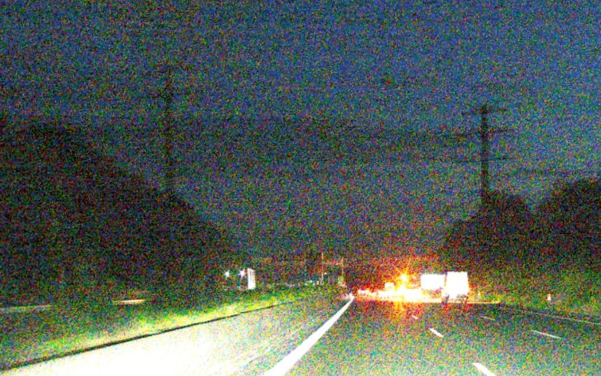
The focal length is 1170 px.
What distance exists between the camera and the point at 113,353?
13.3 meters

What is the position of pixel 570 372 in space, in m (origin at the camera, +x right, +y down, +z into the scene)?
(4.64, 3.03, 19.80)

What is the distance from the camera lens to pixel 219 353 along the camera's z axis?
21.5 metres

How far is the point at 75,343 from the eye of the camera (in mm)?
12955

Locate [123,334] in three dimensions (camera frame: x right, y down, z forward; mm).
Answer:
(-2216, 1760, 14966)

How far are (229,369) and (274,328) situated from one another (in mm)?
12635

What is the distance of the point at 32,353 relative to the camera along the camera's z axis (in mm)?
11523

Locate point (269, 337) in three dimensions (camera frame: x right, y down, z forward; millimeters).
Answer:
(-810, 3765, 31040)

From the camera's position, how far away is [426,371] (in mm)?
20352

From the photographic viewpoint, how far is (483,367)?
833 inches

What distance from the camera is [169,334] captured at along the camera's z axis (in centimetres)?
1689

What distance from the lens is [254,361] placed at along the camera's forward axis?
74.5 feet

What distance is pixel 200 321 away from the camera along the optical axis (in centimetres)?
2093
